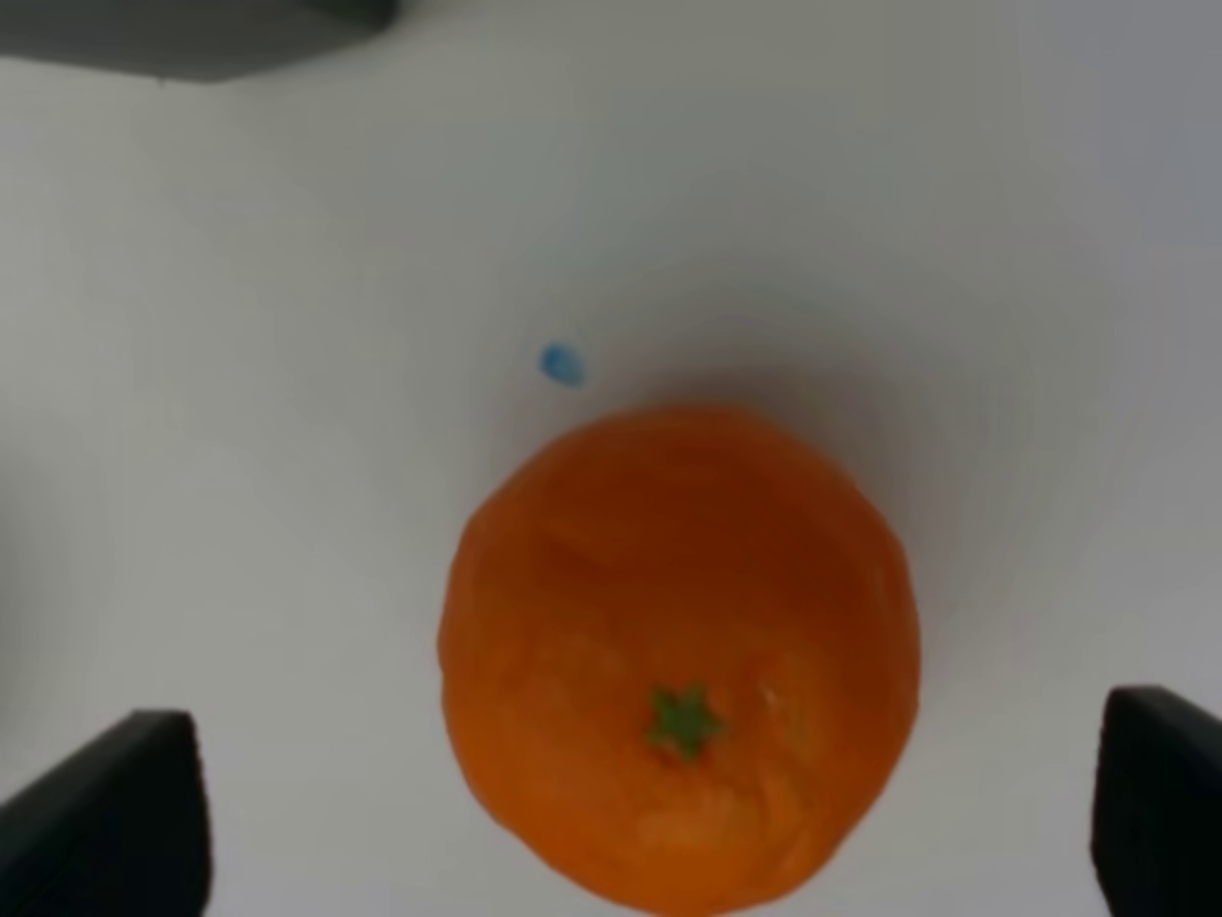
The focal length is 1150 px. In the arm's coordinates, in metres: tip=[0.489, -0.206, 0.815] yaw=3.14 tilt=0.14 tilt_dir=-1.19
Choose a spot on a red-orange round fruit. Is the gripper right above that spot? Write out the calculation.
Red-orange round fruit: pixel (680, 639)
Going straight down, the gripper lands at: (659, 628)
Offset right in the picture ≈ 0.002 m
Offset up in the picture ≈ -0.002 m
Picture right, in the arm's axes = (cos(yaw), sin(yaw)) = (cos(3.14), sin(3.14)) = (-1.000, 0.002)
Picture up, in the arm's axes = (-sin(yaw), cos(yaw)) = (-0.002, -1.000)
Move = offset right × picture right + offset up × picture up = 0.002 × (-1.000, 0.002) + (-0.002) × (-0.002, -1.000) = (-0.002, 0.002) m
Goal = tip + move = (0.489, -0.206) + (-0.002, 0.002) = (0.487, -0.204) m
Length of the move = √((-0.002)² + 0.002²) = 0.003 m
Lined up (within 0.02 m)? 0.003 < 0.02, so yes
